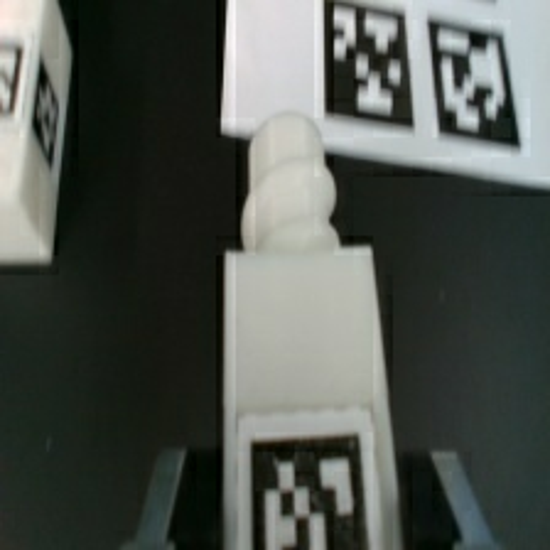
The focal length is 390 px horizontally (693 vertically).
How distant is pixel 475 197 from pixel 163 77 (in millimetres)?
159

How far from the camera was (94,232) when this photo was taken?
0.166 m

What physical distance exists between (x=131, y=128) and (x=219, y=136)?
4.0 cm

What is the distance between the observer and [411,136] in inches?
7.93

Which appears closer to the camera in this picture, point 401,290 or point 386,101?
point 401,290

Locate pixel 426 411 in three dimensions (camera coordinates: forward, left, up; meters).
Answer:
(0.169, -0.064, -0.034)

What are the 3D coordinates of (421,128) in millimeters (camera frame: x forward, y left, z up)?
(204, -74, 42)

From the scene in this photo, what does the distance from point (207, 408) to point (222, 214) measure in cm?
5.0

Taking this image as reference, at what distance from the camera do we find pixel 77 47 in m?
0.185

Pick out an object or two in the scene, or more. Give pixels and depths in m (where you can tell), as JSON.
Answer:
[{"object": "leg", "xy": [300, 320]}, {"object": "marker board", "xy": [271, 74], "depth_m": 0.198}]

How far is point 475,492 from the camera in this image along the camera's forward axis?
164 millimetres

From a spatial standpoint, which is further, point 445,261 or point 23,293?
point 445,261

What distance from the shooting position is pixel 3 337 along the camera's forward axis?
0.495 feet

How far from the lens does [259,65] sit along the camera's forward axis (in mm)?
198

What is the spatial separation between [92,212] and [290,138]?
0.376ft

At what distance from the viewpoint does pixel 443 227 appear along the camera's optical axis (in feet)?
0.628

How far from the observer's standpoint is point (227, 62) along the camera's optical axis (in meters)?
0.196

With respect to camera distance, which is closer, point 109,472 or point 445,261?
point 109,472
